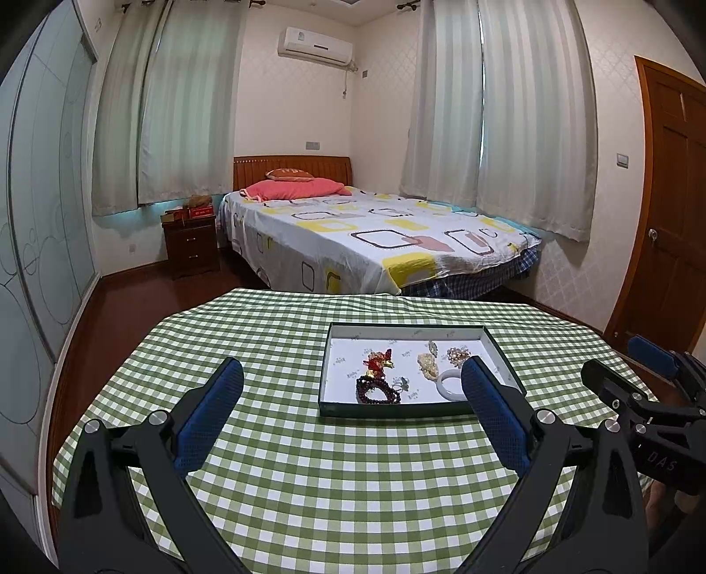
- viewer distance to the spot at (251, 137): 222.1cm
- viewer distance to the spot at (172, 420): 6.5cm
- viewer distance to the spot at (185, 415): 7.0cm
